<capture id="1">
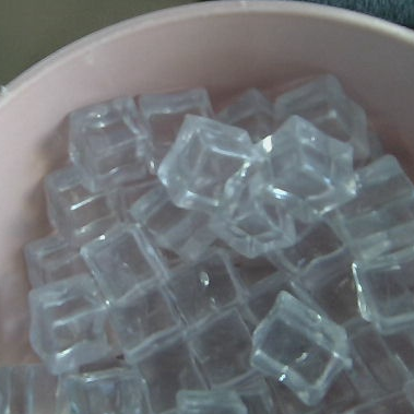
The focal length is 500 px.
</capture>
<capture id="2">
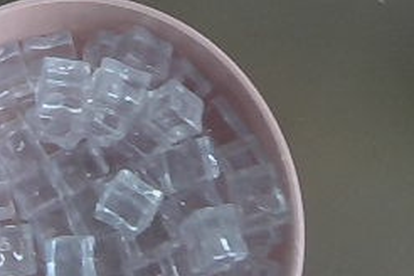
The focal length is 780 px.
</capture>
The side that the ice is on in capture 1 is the right.
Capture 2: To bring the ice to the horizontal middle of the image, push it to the right.
